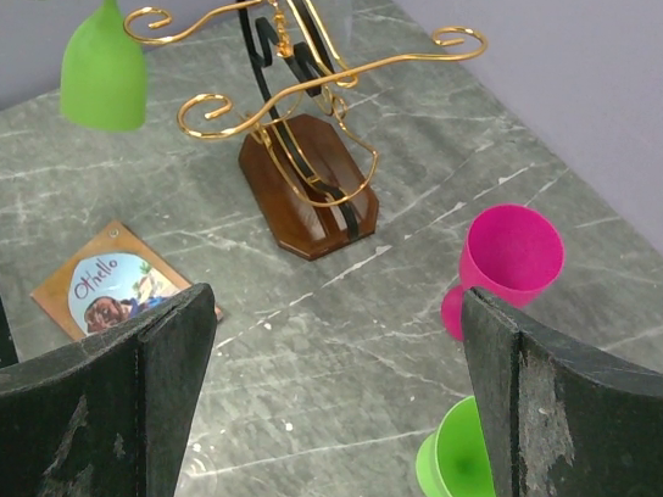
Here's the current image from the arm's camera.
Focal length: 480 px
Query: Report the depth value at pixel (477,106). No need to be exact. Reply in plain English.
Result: In camera coordinates, pixel (477,106) has a depth of 69 centimetres.
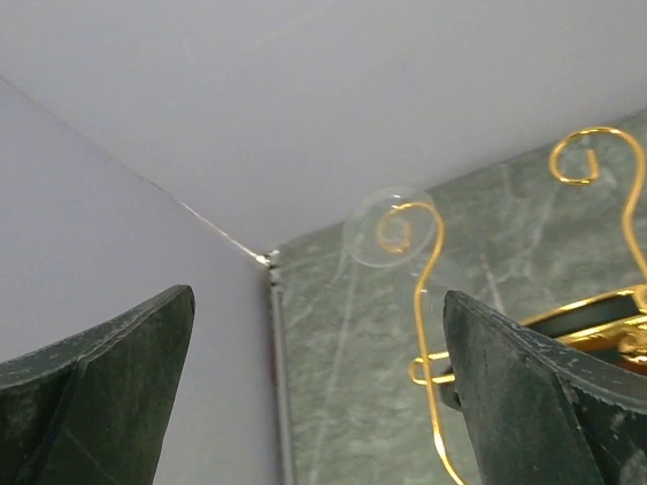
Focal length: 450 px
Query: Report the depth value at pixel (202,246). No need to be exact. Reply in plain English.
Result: In camera coordinates, pixel (202,246) has a depth of 58 centimetres.
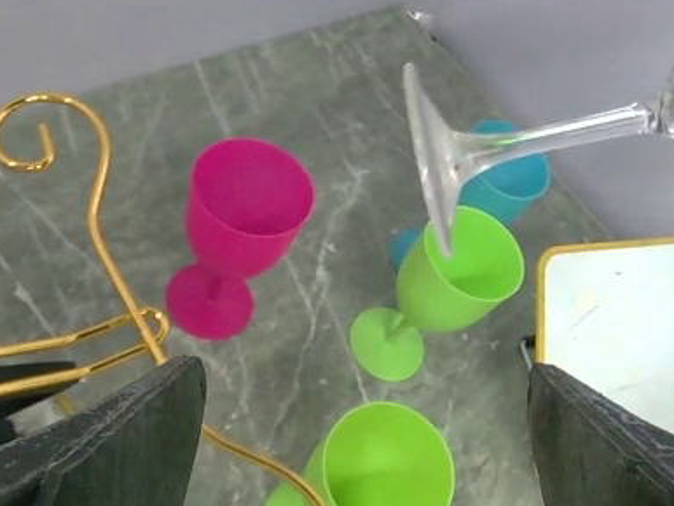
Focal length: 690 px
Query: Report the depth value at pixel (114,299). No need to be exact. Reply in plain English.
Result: In camera coordinates, pixel (114,299) has a depth of 57 centimetres.
